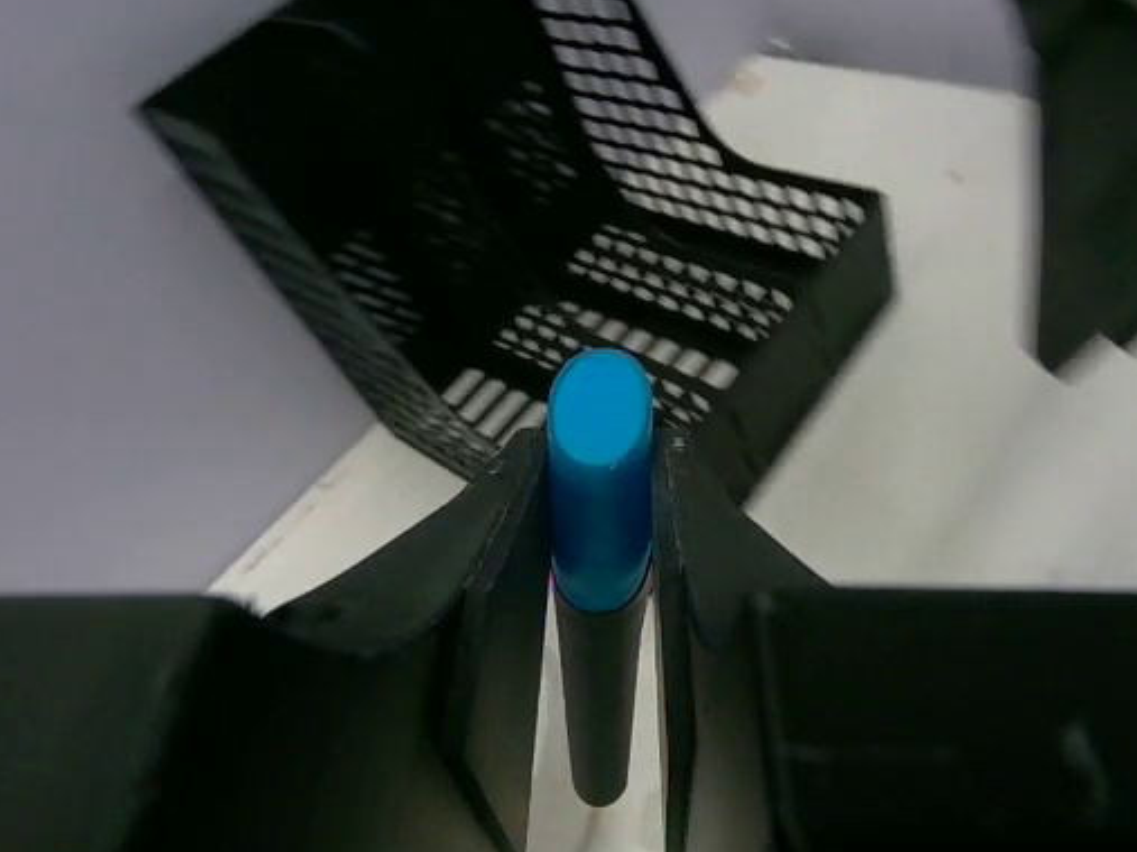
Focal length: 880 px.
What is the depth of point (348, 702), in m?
0.047
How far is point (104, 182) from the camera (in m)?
0.452
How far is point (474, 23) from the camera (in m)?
0.553
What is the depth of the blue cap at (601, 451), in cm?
14.2
